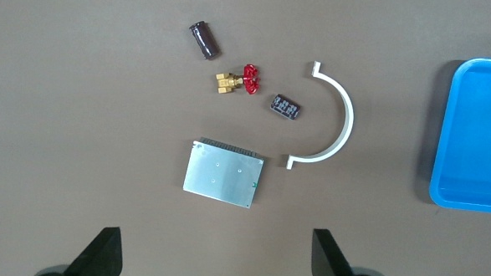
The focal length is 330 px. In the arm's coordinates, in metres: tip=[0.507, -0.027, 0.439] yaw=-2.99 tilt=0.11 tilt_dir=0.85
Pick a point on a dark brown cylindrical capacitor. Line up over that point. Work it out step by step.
Dark brown cylindrical capacitor: at (209, 47)
Spot straight below the gripper: (252, 118)
Offset right in the image ~ -0.071 m
Offset up in the image ~ 0.129 m
Image right, in the arm's axes = (cos(yaw), sin(yaw)) = (cos(-2.99), sin(-2.99)) = (-0.989, -0.151)
Image up, in the arm's axes = (-sin(yaw), cos(yaw)) = (0.151, -0.989)
Move = offset right * image right + offset up * image up = -0.071 * (-0.989, -0.151) + 0.129 * (0.151, -0.989) = (0.090, -0.117) m
New position = tip + move = (0.507, -0.027) + (0.090, -0.117) = (0.597, -0.144) m
Distance to move = sqrt(0.090**2 + (-0.117)**2) = 0.148 m
Lined up to begin with (within 0.02 m)? 0.148 >= 0.02, so no
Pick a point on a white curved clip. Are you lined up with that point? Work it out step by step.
White curved clip: at (335, 147)
Spot straight below the gripper: (252, 118)
Offset right in the image ~ 0.148 m
Offset up in the image ~ -0.049 m
Image right, in the arm's axes = (cos(yaw), sin(yaw)) = (cos(-2.99), sin(-2.99)) = (-0.989, -0.151)
Image up, in the arm's axes = (-sin(yaw), cos(yaw)) = (0.151, -0.989)
Move = offset right * image right + offset up * image up = 0.148 * (-0.989, -0.151) + (-0.049) * (0.151, -0.989) = (-0.154, 0.026) m
New position = tip + move = (0.507, -0.027) + (-0.154, 0.026) = (0.353, -0.001) m
Distance to move = sqrt((-0.154)**2 + 0.026**2) = 0.156 m
Lined up (within 0.02 m)? 0.156 >= 0.02, so no
